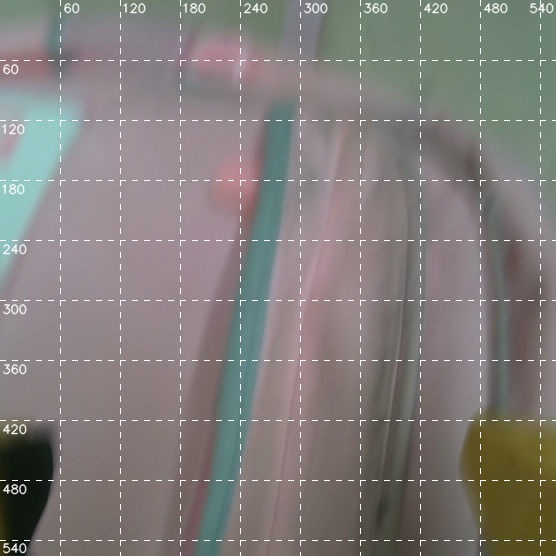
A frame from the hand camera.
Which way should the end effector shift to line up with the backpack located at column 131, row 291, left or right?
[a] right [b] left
[b]
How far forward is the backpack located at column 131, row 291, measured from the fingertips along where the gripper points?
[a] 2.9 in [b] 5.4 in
[a]
